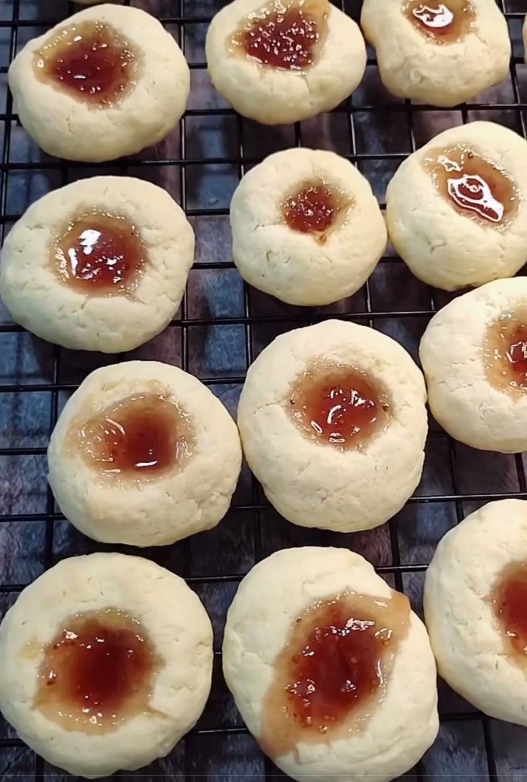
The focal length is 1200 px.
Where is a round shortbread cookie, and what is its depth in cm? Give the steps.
Position in the image: (335, 425)
Edge pixels: (319, 324), (351, 530)
Apparent size = sqrt((351 - 319)**2 + (530 - 324)**2) = 208 px
True size ~ 5.1 cm
Depth = focal length * true size / apparent size = 1200 * 5.1 / 208 = 29.4 cm
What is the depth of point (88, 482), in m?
0.283
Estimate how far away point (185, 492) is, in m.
0.285
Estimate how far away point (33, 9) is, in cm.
35.4
